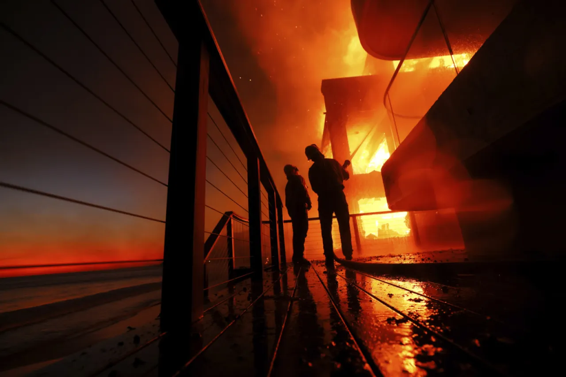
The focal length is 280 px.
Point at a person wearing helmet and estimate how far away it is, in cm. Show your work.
Location: (330, 199)
Opposite edges: (315, 145), (347, 259)
Span in pixels = √((347 − 315)² + (259 − 145)²) = 118 px
Physical span ≈ 177.7 cm
Depth = focal length × physical span / span in pixels = 280 × 177.7 / 118 = 421.7 cm
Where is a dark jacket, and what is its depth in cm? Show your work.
Location: (296, 196)
Opposite edges: (295, 175), (297, 215)
Span in pixels = √((297 − 295)² + (215 − 175)²) = 40 px
Physical span ≈ 70.8 cm
Depth = focal length × physical span / span in pixels = 280 × 70.8 / 40 = 495.6 cm
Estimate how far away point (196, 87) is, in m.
1.674
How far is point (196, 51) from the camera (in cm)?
173.9
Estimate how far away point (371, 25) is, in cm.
498.5
